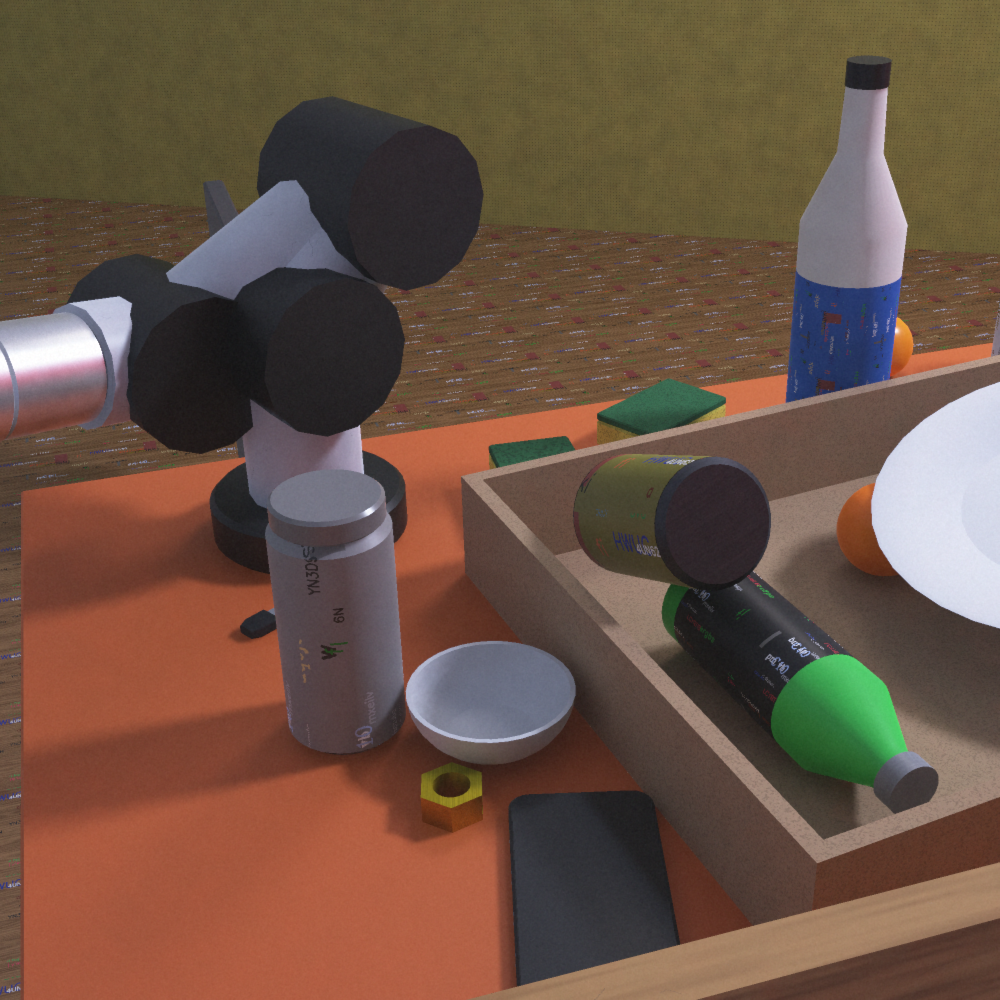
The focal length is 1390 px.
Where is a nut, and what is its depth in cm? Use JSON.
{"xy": [451, 797], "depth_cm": 72.5}
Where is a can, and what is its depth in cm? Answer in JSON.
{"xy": [673, 519], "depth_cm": 75.1}
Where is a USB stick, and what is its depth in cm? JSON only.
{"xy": [259, 624], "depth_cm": 88.9}
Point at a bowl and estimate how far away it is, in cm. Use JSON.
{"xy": [491, 701], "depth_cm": 81.7}
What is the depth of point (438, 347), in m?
3.28
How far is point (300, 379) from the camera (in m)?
0.89
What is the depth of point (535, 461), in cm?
93.4
